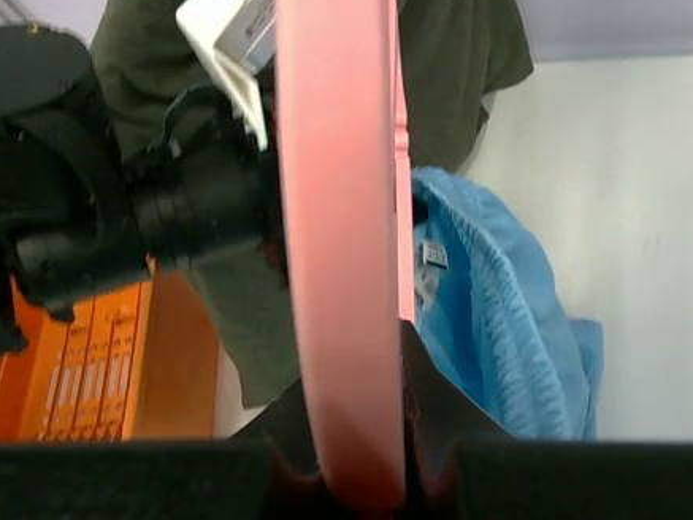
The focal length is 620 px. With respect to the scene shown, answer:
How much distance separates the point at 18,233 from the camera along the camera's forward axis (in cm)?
26.5

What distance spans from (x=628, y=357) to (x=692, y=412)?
0.224ft

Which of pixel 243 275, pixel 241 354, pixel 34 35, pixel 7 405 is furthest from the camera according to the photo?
pixel 7 405

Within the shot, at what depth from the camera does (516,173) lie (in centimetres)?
68.0

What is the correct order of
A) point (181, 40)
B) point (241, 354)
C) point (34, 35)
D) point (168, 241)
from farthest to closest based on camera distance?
1. point (241, 354)
2. point (181, 40)
3. point (168, 241)
4. point (34, 35)

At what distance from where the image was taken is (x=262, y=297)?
1.614 feet

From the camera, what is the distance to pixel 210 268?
44.8 cm

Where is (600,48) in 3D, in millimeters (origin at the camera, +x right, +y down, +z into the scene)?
(305, -255, 723)

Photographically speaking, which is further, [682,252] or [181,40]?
[682,252]

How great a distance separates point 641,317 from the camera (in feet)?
1.83

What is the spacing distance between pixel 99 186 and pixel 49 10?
2.750ft

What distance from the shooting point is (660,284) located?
0.57 m

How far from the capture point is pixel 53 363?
75.0cm

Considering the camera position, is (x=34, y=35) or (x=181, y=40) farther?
(x=181, y=40)

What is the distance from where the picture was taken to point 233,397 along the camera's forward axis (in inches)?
25.26

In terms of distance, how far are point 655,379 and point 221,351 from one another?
422 mm

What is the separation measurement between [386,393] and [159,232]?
243 mm

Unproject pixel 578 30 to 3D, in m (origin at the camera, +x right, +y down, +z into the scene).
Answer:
(0.276, -0.273, 0.718)

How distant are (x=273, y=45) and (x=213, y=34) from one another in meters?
0.03

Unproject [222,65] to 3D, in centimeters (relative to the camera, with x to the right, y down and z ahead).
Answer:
(-5.0, -7.9, 25.5)

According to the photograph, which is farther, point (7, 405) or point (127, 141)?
point (7, 405)

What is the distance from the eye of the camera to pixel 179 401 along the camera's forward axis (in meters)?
0.56

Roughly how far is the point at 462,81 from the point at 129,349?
473mm
